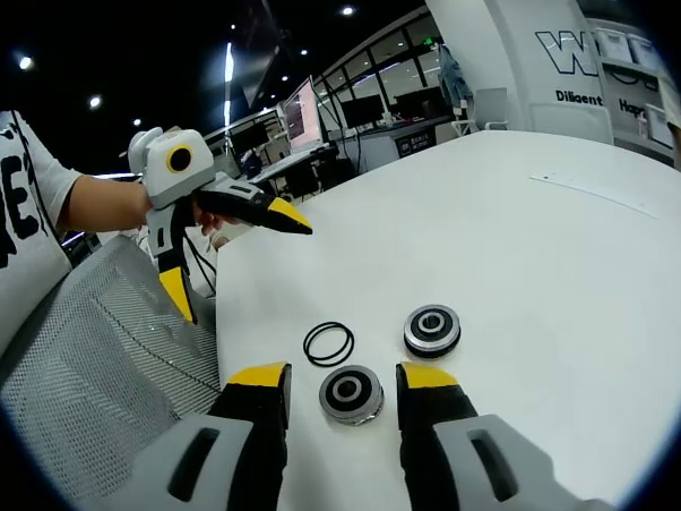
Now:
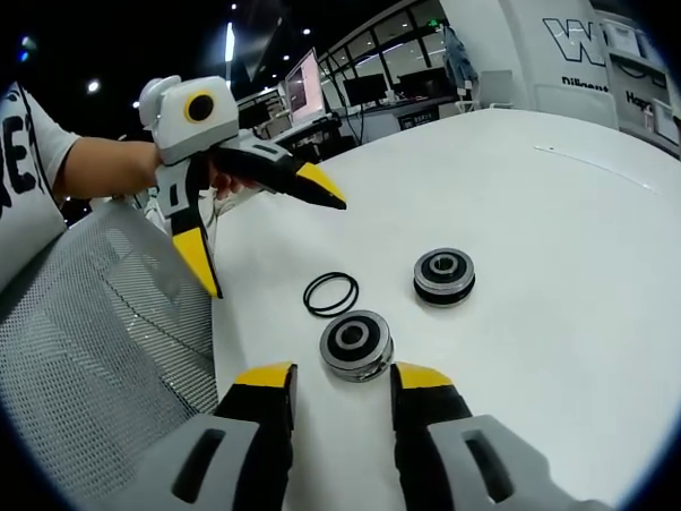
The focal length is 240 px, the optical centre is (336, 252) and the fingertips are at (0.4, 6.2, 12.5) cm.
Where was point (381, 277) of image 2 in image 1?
[375, 328]
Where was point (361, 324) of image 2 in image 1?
[355, 379]
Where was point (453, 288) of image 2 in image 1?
[439, 345]
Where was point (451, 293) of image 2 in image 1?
[438, 349]
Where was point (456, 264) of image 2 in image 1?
[443, 322]
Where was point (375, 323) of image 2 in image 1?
[367, 378]
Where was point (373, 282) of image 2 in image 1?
[367, 333]
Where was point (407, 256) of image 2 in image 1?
[399, 308]
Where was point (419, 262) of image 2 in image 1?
[408, 319]
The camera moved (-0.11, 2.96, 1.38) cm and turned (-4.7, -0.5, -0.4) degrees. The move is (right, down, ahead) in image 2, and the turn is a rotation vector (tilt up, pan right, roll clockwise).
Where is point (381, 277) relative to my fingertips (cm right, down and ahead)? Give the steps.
Match in image 1: (375, 328)
Lens distortion: too large to triangulate
Estimated depth ≈ 19.1 cm
Right of the camera = (x - centre x) × depth / focal length = (381 - 336) × 19.1 / 240 = 3.6 cm
Down from the camera = (y - centre y) × depth / focal length = (277 - 252) × 19.1 / 240 = 2.0 cm
Offset = (right, down, depth) - fingertips = (3.6, 2.0, 19.1) - (0.4, 6.2, 12.5) = (3.2, -4.2, 6.6) cm
Would the fingertips close on that exact spot? no
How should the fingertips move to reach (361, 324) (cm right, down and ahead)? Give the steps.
Match in image 1: (355, 379)
Lens distortion: too large to triangulate
Estimated depth ≈ 13.4 cm
Right of the camera ≈ 1.5 cm
Down from the camera ≈ 4.2 cm
Offset = (right, down, depth) - fingertips = (1.5, 4.2, 13.4) - (0.4, 6.2, 12.5) = (1.1, -2.0, 0.9) cm
Would the fingertips close on that exact spot? no
